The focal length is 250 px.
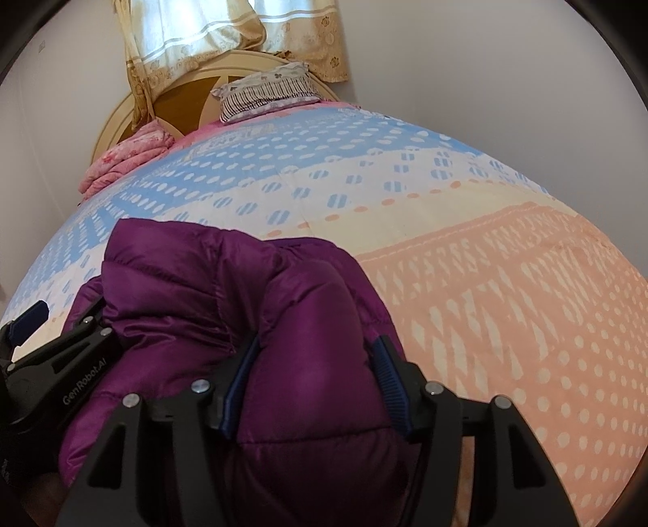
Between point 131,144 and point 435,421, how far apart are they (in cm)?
145.9

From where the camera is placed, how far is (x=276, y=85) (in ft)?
3.477

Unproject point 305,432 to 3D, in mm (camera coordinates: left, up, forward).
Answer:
(4, -49, 66)

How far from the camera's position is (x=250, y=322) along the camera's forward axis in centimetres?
10.3

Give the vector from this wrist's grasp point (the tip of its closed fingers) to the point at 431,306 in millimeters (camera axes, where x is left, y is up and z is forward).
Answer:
(-74, 16, 21)

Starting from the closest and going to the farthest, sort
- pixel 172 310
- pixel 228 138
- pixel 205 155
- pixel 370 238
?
pixel 172 310, pixel 370 238, pixel 205 155, pixel 228 138

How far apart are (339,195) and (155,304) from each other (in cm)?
23.3

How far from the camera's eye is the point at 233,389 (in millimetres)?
71

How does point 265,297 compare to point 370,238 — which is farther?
point 370,238

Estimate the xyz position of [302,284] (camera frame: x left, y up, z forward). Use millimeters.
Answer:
(6, -4, 99)

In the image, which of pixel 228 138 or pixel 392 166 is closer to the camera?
pixel 392 166

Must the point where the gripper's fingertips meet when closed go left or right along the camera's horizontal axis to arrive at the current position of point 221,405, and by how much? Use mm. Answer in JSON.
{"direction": "left", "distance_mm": 30}

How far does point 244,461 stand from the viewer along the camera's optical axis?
6.0 centimetres

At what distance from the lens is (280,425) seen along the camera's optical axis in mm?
67

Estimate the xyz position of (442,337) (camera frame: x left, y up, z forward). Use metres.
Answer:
(-0.075, -0.038, 0.132)

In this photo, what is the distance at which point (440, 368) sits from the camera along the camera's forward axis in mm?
118

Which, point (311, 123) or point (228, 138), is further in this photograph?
point (228, 138)

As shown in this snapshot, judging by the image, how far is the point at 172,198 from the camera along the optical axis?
0.387 meters

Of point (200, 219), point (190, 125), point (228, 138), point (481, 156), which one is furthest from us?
point (190, 125)

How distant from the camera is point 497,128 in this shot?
0.860 metres

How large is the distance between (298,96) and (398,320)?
4.469 feet

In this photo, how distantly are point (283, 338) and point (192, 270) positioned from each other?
0.053 m

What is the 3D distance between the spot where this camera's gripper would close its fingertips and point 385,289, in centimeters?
6.6

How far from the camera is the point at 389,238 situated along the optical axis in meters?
0.207

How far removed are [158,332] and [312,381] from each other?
7.0 cm

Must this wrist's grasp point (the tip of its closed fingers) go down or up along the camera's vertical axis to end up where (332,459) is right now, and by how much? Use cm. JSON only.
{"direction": "down", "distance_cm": 2.1}

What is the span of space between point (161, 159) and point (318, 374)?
107.0 centimetres
